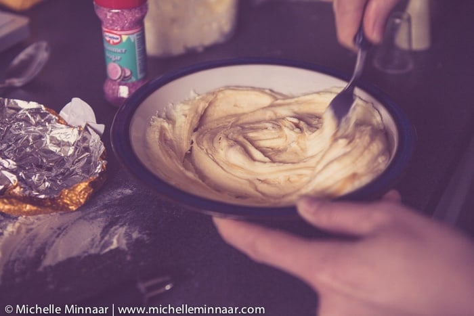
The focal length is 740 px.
Prompt: Between the spot at pixel column 21, row 200 and the bowl rim at column 235, row 209, how far is it (centimetres)? No need to be exact. Write numbers in words.
Response: seventeen centimetres

Prompt: 100 centimetres: is the spot at pixel column 147, row 109 farther than that from the camera? Return a boolean.
Response: false

Prompt: At what distance from the camera does the bowl rim at column 235, row 209 appear (centimetres)? No need to be exact. Write numbers in words.
Response: forty-seven centimetres

Prompt: Does the spot at pixel column 21, row 200 lie farther from the camera than the spot at pixel column 310, row 86? Return a boolean.
Response: false

Prompt: Depth reading at the spot at pixel column 425, row 155 (centimetres)? No need to be exact. Write numbers in words.
Response: sixty-one centimetres

